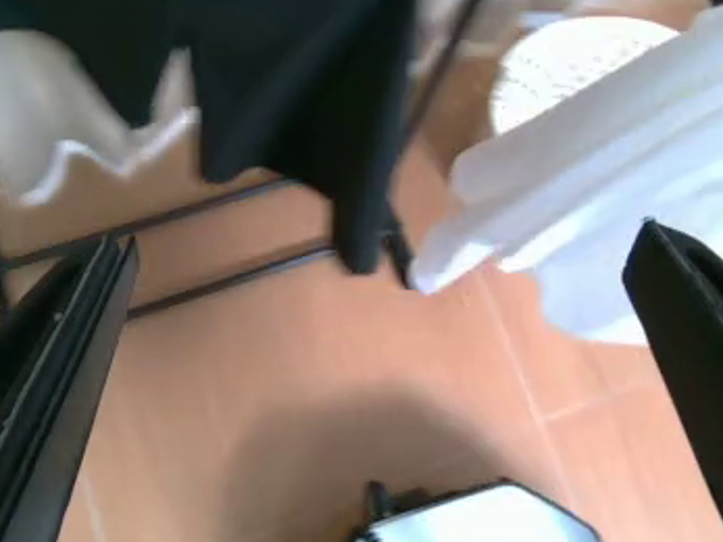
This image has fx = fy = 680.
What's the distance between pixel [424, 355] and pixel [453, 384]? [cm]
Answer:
8
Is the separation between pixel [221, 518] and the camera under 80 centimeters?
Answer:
Nope.
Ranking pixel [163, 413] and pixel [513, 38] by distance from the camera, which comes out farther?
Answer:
pixel [513, 38]
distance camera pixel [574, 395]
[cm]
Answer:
132
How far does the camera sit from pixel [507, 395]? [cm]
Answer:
130
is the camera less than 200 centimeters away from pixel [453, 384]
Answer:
Yep.
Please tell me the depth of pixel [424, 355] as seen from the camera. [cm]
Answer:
130
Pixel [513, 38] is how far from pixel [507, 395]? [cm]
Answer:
79
